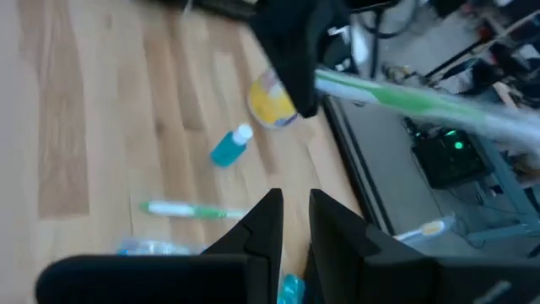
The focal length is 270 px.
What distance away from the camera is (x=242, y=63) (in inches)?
22.98

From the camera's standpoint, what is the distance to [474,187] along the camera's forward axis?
3082mm

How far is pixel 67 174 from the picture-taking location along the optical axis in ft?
1.058

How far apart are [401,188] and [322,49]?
8.086ft

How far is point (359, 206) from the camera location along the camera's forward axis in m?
0.596

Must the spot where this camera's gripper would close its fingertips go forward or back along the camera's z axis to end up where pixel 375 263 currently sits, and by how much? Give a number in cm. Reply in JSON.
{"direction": "back", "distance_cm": 5.5}

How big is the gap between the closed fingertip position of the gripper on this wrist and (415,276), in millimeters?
70

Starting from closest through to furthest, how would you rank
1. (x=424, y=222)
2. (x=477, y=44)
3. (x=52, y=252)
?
1. (x=52, y=252)
2. (x=424, y=222)
3. (x=477, y=44)

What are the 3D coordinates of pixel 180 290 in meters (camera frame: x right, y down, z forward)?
(-0.012, 0.018, 0.036)

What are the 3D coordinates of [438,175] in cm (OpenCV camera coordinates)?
(164.2, 21.9, 266.7)

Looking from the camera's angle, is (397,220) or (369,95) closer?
(369,95)

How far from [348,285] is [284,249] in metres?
0.399

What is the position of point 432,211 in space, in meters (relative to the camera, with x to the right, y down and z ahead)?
(1.488, 0.538, 2.505)

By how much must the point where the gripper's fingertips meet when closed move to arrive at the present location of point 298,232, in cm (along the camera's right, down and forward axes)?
(3.8, 11.9, 36.6)

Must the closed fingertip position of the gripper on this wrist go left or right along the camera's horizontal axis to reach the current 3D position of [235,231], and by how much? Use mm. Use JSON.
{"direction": "left", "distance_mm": 19}

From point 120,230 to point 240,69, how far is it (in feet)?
1.248

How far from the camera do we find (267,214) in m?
0.081

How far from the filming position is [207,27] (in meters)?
0.571

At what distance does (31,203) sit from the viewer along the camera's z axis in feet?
0.962

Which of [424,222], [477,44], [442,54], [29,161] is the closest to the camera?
[29,161]

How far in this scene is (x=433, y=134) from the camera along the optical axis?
2.895 metres

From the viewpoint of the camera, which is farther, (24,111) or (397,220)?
(397,220)

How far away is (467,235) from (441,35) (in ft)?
13.076

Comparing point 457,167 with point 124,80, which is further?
point 457,167

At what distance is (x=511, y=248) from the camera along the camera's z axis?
2.742 meters

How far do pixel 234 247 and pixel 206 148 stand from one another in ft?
1.295

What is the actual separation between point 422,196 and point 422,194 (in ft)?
0.071
